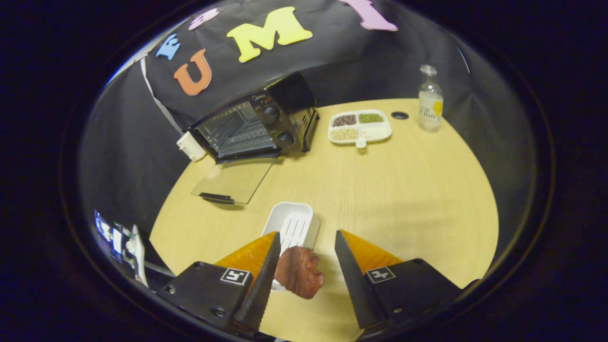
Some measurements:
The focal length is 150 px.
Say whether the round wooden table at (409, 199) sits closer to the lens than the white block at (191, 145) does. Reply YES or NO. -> YES
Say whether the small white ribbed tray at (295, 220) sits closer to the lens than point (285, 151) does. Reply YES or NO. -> YES
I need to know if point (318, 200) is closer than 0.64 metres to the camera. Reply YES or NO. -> YES
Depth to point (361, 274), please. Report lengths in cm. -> That's 6.8 centimetres.
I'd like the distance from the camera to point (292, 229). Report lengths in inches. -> It's about 9.0 inches away.
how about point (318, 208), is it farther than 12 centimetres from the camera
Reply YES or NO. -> YES
